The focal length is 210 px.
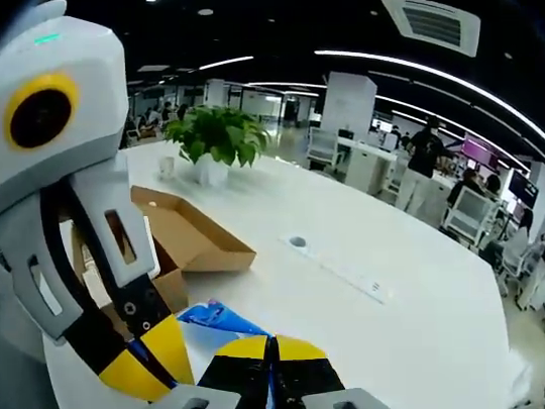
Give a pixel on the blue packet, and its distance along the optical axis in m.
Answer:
[215,319], 0.125 m

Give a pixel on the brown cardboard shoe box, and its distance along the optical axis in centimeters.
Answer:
(190,236), 41.8 centimeters

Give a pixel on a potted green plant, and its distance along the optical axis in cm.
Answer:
(215, 135), 66.4 cm

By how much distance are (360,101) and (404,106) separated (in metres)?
1.573

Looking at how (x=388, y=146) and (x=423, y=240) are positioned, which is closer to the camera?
(x=423, y=240)

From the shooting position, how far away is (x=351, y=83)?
4573 millimetres

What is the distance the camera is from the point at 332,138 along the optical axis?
308.6 cm

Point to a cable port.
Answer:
(298, 242)

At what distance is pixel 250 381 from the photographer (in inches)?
2.17

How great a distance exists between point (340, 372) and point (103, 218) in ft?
1.069

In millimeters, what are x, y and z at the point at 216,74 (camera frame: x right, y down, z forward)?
(-1662, -4072, 5538)

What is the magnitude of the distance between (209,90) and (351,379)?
6.897 metres

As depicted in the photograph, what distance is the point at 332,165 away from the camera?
313.0cm

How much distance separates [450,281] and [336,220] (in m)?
0.415

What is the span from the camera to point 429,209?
2240 millimetres

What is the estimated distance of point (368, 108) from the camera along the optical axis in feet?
15.431

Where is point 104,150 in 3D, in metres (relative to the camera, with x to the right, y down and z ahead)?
(-0.072, -0.027, 0.070)

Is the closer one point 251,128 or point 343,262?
point 343,262

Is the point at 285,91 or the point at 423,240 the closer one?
the point at 423,240

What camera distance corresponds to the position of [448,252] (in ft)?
1.881

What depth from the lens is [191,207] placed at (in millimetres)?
509
